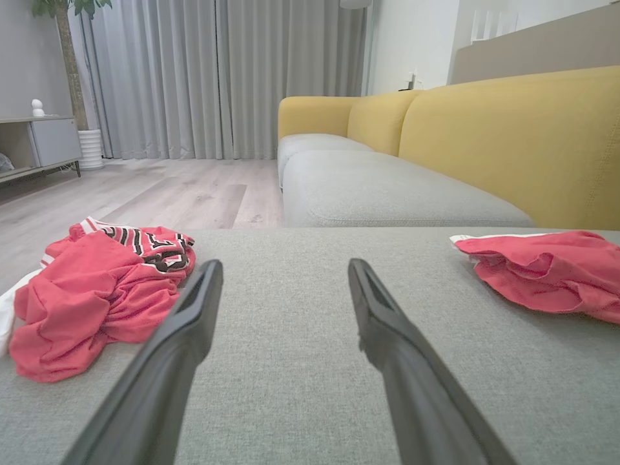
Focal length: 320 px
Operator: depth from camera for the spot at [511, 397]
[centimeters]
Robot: 22.1 cm.
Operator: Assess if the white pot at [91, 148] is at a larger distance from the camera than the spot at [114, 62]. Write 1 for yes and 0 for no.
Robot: 0
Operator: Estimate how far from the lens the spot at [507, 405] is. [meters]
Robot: 0.215 m.
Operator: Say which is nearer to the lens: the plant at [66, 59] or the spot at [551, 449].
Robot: The spot at [551, 449].
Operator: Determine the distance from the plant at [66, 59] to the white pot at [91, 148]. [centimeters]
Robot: 78.4 cm.
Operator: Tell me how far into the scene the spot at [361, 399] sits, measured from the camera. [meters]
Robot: 0.213 m.
